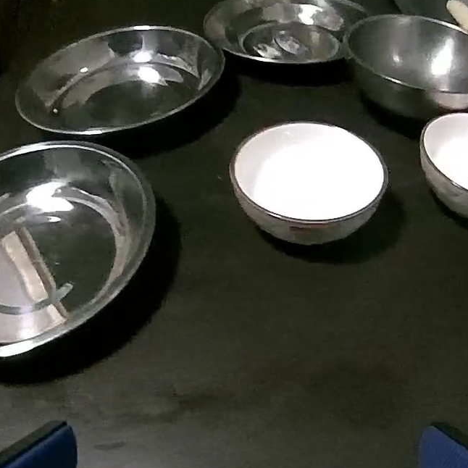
After turning this image 90 degrees to the right, is the steel bowl located at (42,233) in the top or bottom half? Return JSON.
Answer: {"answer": "top"}
Someone directly in front of the camera, looking back at it, wants to face the steel bowl located at (42,233). Should they turn right or left? Return JSON.
Answer: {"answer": "right"}
